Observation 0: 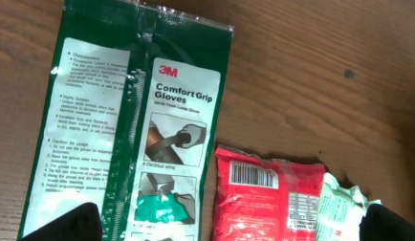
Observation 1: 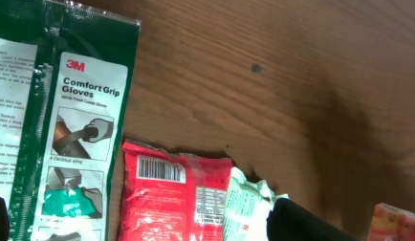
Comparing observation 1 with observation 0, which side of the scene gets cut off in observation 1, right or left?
left
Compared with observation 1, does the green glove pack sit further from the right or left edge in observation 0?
left
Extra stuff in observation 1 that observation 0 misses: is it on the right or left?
right
